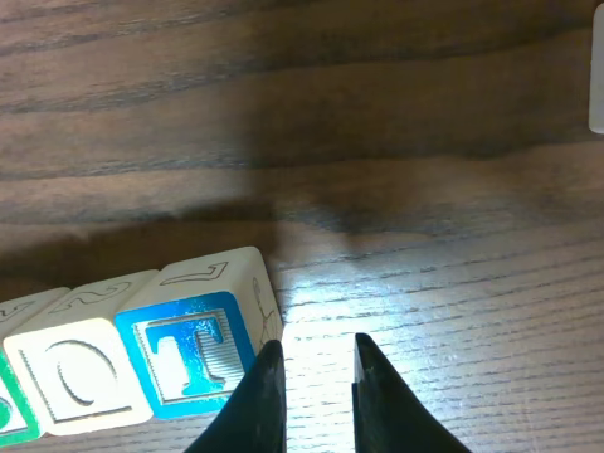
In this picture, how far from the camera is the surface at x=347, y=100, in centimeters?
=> It's 10.6 centimeters away.
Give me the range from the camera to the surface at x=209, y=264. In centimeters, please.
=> I'd say 11.1 centimeters.
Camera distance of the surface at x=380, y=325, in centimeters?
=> The surface at x=380, y=325 sits about 12.2 centimeters away.
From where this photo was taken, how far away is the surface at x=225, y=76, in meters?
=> 0.107 meters from the camera.
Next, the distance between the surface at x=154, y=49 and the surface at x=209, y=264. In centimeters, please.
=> It comes to 5.8 centimeters.
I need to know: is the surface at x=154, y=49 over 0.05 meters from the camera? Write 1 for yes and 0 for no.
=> 1
